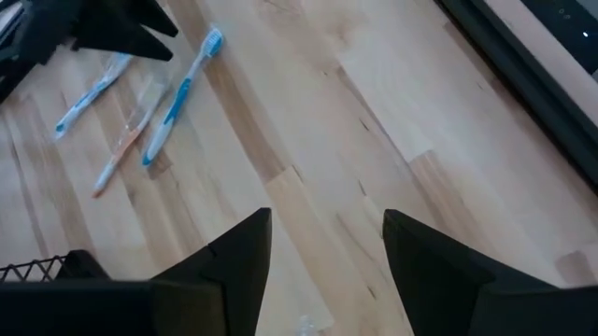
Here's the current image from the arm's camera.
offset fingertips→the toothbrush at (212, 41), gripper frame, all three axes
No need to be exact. Travel 108 mm left, 71 mm up and 270 mm forward.
